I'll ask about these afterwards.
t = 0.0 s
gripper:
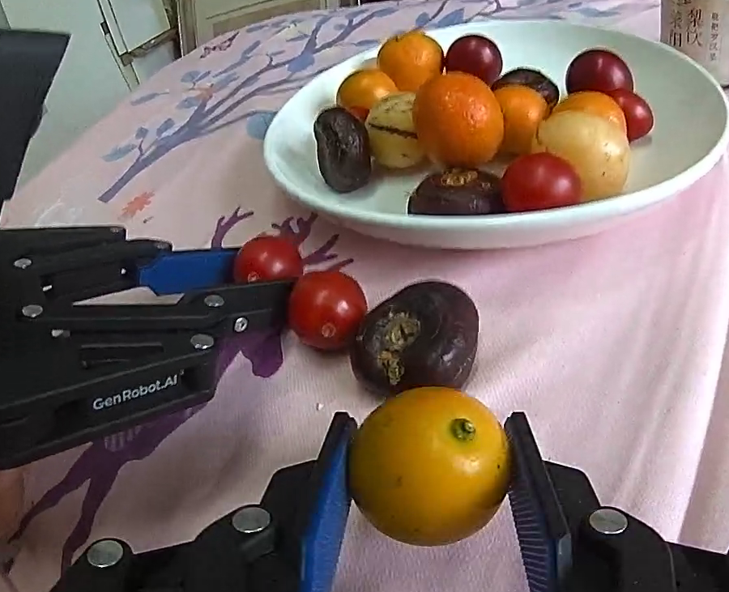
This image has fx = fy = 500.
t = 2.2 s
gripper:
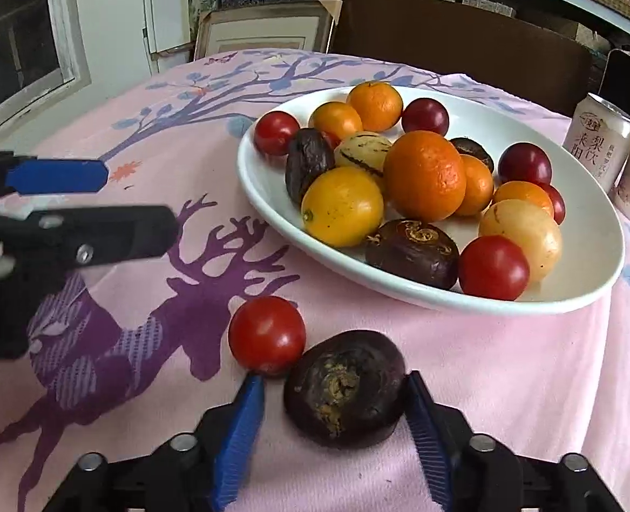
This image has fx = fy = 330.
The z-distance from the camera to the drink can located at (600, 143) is 19.7 cm.
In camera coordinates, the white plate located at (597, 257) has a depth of 13.9 cm.
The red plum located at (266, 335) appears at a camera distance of 11.5 cm.
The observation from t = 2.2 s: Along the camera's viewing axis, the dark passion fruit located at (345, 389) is 10.3 cm out.
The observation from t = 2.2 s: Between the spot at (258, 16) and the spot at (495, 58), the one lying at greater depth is the spot at (258, 16).
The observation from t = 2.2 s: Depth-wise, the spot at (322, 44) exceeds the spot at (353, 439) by 88.7 cm.
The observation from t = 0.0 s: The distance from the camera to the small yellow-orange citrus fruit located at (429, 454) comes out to 9.4 cm.
